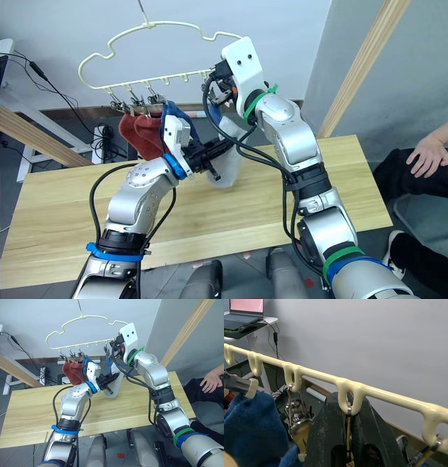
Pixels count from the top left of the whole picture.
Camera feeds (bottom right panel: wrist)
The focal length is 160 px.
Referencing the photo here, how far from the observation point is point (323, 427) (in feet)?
0.214

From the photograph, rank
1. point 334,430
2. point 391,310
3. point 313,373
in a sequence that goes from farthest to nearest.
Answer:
1. point 391,310
2. point 313,373
3. point 334,430

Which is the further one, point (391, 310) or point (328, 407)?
point (391, 310)

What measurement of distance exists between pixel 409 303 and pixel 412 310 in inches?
1.25

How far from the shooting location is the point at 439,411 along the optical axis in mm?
70

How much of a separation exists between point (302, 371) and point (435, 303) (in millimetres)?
724

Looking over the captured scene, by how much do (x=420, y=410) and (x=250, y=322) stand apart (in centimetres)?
114.2

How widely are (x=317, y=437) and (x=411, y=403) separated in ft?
0.142

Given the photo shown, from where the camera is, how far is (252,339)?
3.207ft

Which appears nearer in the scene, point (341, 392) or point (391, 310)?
point (341, 392)

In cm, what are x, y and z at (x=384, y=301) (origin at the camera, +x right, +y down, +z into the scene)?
(21.8, -37.0, 70.9)

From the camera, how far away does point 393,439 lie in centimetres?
6.6

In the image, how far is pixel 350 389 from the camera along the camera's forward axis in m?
0.075

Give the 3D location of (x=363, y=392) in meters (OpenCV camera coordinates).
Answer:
(0.013, 0.005, 0.074)

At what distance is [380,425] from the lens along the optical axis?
69 mm

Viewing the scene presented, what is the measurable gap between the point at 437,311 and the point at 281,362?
72.9 cm

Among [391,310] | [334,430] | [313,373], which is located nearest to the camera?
[334,430]

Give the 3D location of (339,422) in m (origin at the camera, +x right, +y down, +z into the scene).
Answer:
(0.001, 0.017, 0.067)

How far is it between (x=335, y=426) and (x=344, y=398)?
0.016 m

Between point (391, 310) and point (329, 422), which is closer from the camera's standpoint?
point (329, 422)

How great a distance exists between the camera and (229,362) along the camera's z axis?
13.5 centimetres

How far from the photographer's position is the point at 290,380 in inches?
4.00

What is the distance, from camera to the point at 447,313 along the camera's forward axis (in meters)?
0.604
